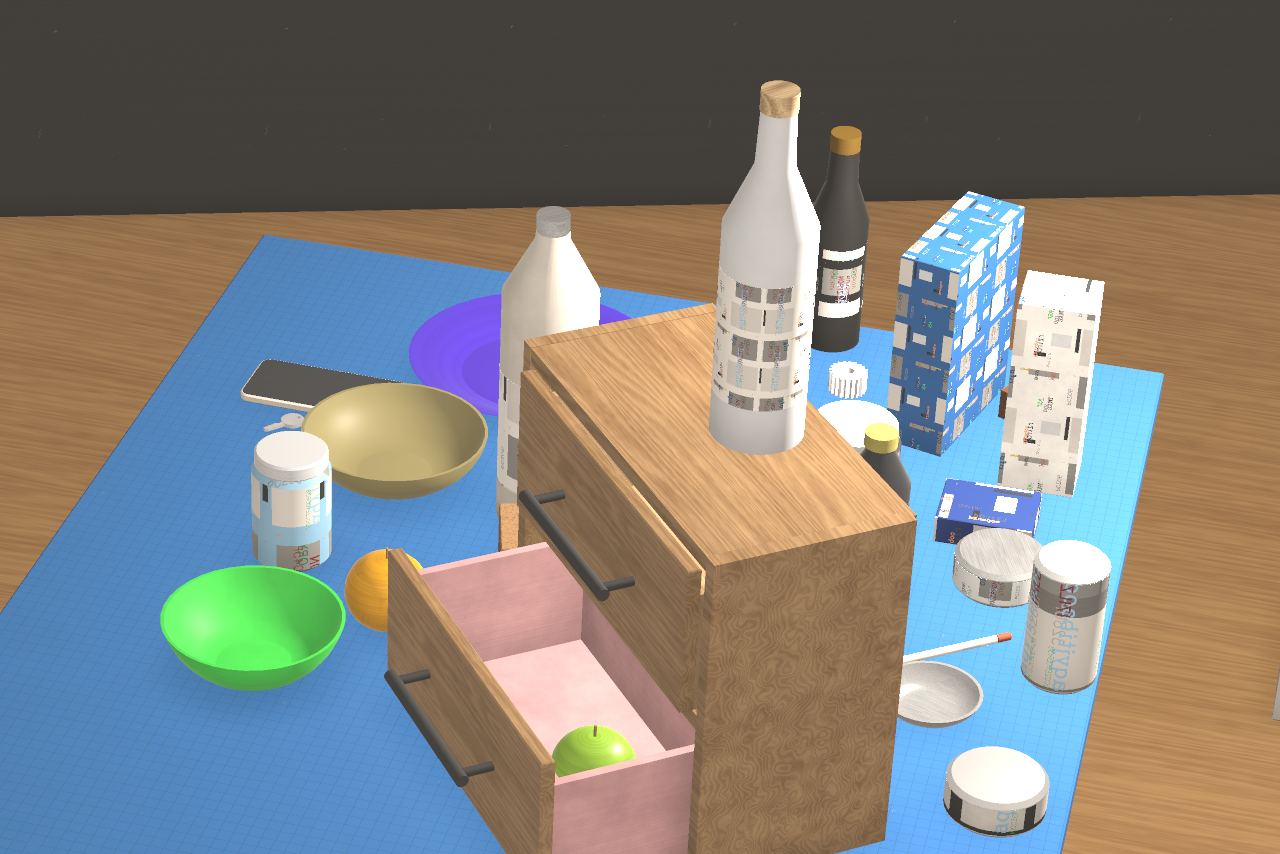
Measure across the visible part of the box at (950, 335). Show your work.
Real span ~ 25.5 cm
Edge pixels: (937, 455), (967, 192)
Span in pixels = sqrt((967 - 937)**2 + (455 - 192)**2) = 265 px
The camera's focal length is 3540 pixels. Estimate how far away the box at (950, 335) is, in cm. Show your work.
Depth = focal length * real span / span in pixels = 3540 * 25.5 / 265 = 340.6 cm
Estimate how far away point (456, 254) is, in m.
5.550
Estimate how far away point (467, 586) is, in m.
2.989
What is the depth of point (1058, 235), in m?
5.690
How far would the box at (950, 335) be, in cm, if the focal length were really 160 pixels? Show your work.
Depth = focal length * real span / span in pixels = 160 * 25.5 / 265 = 15.4 cm
